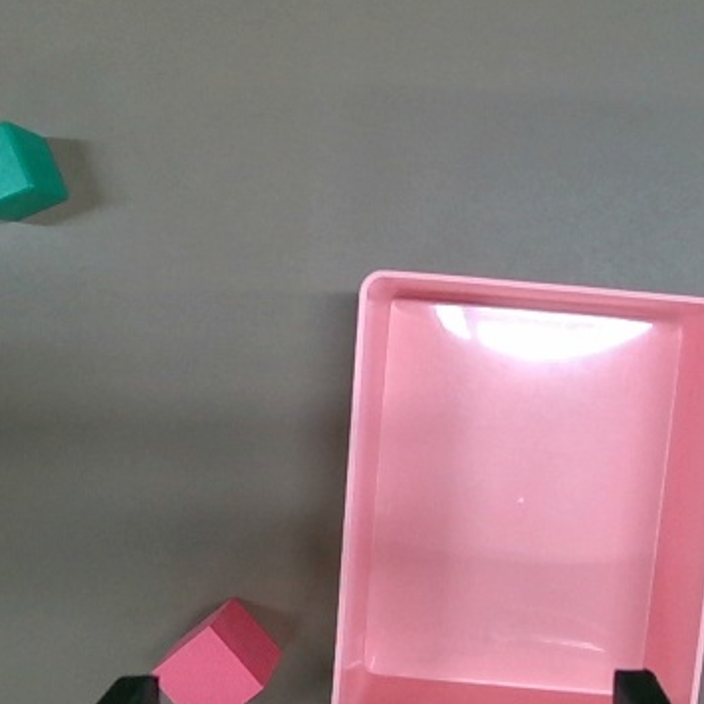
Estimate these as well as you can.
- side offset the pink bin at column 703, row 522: right by 0.189 m
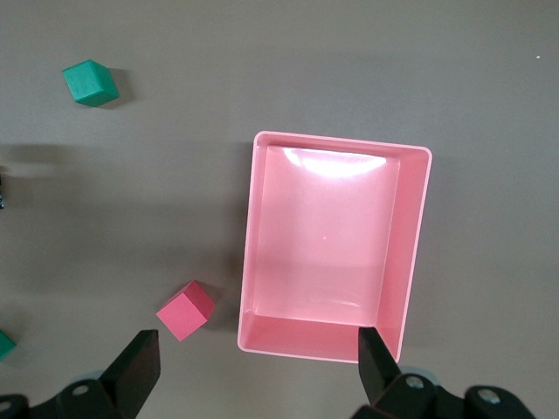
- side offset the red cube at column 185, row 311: left by 0.138 m
